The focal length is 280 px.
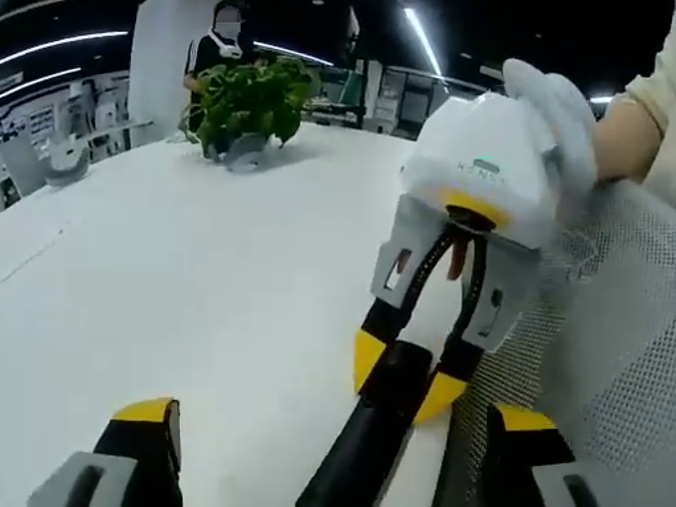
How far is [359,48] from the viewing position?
152.4cm

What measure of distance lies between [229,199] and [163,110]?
2.51m

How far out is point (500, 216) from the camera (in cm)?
8.8

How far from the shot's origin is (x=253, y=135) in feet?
1.81

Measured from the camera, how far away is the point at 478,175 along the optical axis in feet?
0.28

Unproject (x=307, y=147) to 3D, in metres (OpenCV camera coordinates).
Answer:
(-0.097, -0.342, 0.853)

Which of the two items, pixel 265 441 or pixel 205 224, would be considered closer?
pixel 265 441

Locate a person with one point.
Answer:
[222, 39]

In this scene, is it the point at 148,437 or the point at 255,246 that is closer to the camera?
the point at 148,437

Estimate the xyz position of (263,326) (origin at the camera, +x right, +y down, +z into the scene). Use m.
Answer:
(-0.062, 0.061, 0.222)

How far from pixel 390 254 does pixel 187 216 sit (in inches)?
13.20

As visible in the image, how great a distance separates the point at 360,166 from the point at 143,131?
272.1 cm

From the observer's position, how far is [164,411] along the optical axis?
80 mm

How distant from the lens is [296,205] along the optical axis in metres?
0.44

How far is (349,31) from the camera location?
1428 millimetres

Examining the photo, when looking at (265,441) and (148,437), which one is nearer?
(148,437)

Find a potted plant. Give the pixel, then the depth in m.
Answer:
[245,103], 0.590 m

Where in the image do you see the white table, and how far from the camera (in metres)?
[162, 309], 0.217 metres

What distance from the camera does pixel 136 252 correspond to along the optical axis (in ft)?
0.93

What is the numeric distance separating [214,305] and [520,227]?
23.8 centimetres
